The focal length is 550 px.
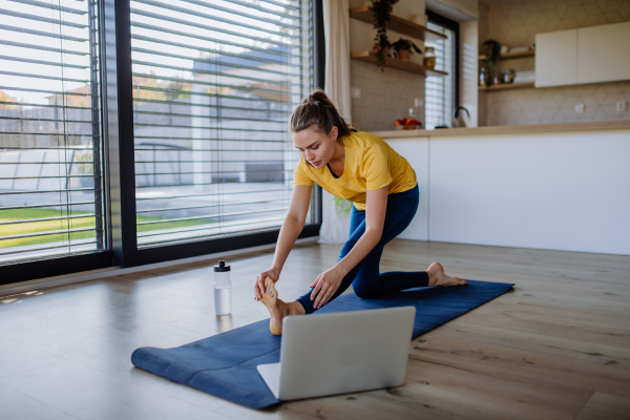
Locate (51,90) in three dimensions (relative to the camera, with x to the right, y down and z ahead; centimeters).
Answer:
(-133, -60, 279)

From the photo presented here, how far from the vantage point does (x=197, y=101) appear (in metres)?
3.48

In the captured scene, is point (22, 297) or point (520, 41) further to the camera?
point (520, 41)

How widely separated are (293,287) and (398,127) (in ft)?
8.35

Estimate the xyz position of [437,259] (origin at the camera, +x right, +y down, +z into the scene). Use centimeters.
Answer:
(76, 31, 341)

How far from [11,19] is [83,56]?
0.39 m

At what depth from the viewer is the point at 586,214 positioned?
3590 millimetres

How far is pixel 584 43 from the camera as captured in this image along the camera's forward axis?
5.68 metres

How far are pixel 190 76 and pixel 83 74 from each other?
0.68m

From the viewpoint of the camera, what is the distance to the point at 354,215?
89.1 inches

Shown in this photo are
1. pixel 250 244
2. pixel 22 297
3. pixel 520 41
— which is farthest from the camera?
pixel 520 41

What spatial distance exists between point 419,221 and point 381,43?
4.90 feet

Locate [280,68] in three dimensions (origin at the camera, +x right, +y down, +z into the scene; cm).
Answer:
(-25, -105, 410)

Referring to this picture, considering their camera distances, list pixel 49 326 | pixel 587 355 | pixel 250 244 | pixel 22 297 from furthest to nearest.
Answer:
pixel 250 244 > pixel 22 297 > pixel 49 326 > pixel 587 355

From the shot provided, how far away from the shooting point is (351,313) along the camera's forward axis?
1.31m

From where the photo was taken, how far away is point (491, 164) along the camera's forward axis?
3.91 metres

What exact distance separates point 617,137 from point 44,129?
10.9ft

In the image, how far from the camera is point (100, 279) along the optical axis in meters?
2.89

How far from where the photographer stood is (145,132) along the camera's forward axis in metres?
3.17

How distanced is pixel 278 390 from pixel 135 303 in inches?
48.4

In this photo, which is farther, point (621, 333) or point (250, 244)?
point (250, 244)

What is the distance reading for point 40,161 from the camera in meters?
2.74

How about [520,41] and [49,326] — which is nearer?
[49,326]
